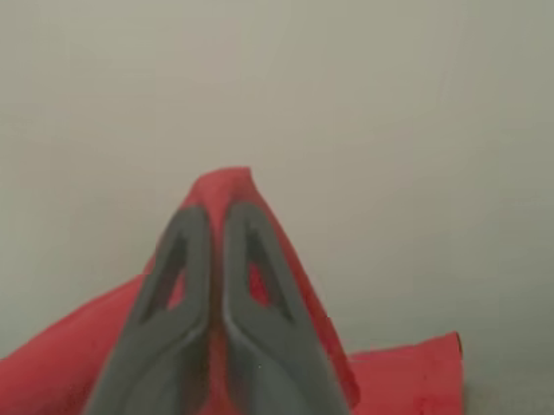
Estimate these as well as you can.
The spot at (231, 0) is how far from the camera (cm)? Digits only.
38.0
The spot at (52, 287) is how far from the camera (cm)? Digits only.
50.7
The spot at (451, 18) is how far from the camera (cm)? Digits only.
36.3
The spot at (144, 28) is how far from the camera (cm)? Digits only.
39.6
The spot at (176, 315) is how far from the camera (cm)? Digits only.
8.2
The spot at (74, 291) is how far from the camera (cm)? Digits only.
50.5
